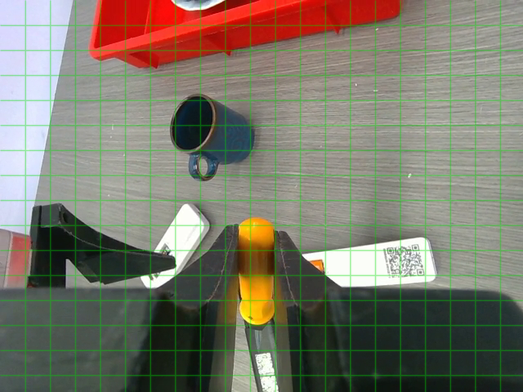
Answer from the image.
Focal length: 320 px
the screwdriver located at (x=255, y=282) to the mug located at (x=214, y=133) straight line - 20.8 cm
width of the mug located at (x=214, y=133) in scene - 7.7 cm
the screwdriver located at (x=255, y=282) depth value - 13.8 cm
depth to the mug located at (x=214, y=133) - 31.6 cm
